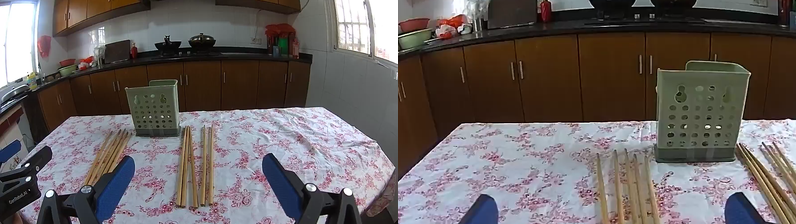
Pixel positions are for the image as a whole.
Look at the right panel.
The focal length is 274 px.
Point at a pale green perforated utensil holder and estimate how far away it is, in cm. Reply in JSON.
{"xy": [699, 111], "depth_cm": 36.8}
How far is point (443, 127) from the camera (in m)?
1.720
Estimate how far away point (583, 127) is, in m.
0.528
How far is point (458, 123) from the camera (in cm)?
169.6
